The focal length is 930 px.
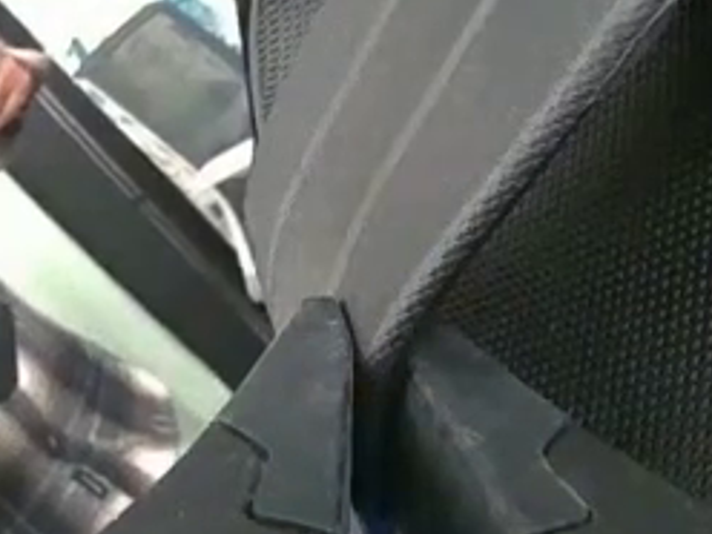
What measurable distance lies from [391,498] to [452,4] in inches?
2.23

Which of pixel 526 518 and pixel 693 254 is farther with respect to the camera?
pixel 693 254

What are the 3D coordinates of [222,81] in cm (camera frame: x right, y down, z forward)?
(-31.1, -43.0, 212.6)

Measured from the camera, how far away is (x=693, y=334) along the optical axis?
148 millimetres

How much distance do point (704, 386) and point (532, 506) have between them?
0.091m

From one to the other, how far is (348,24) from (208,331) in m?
2.470

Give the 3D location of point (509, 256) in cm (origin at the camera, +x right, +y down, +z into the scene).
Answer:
(2.5, -0.2, 15.5)

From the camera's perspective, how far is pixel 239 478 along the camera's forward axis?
0.068m

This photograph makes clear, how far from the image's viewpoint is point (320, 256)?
11.8cm

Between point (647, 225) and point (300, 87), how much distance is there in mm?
59

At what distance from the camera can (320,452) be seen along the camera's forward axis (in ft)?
0.237

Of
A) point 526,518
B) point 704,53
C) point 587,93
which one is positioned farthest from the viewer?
point 704,53

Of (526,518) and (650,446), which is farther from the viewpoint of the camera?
(650,446)

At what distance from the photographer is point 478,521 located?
68 millimetres

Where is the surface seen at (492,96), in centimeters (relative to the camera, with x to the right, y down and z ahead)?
(1.4, -1.8, 9.7)

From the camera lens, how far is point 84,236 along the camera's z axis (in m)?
2.433

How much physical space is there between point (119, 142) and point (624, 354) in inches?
92.59

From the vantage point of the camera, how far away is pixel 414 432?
0.281ft

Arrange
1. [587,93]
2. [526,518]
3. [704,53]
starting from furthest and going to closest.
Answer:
1. [704,53]
2. [587,93]
3. [526,518]

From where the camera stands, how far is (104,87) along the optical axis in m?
2.214

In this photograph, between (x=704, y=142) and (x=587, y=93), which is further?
(x=704, y=142)

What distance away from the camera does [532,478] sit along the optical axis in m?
0.068
